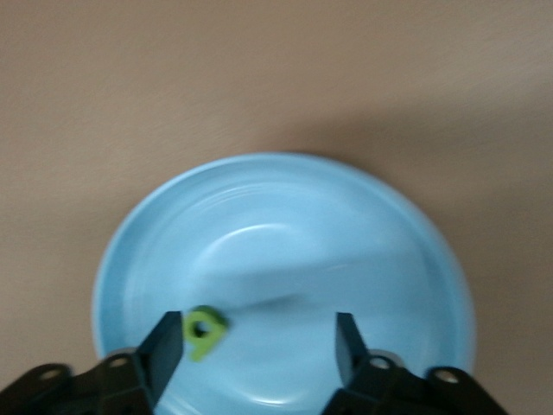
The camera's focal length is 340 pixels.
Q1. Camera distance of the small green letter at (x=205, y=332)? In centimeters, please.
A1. 19.8 cm from the camera.

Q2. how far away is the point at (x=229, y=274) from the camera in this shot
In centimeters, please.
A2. Looks like 19.5 cm.

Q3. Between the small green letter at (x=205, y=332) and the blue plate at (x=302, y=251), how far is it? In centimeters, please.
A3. Looks like 7.6 cm.

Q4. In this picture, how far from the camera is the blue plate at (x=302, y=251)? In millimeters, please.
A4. About 188 mm from the camera.

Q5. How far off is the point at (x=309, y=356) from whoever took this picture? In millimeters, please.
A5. 199 mm, roughly.

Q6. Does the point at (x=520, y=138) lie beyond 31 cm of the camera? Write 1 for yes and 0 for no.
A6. 0

